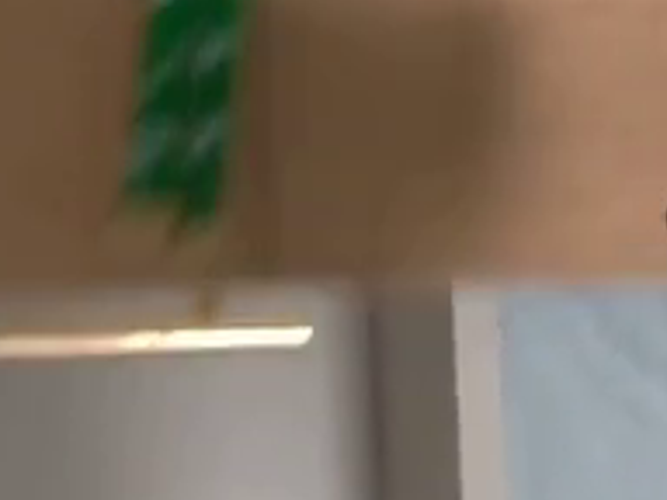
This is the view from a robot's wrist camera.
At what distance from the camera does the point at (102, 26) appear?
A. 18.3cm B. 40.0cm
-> A.
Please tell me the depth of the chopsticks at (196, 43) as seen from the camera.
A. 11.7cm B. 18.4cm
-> B.
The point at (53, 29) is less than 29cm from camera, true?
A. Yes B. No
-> A.
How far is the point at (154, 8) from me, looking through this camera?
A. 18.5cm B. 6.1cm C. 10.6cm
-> A.
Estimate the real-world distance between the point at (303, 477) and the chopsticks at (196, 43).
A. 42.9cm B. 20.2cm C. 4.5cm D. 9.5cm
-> A.
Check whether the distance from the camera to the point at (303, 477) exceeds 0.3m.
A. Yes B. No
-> A.
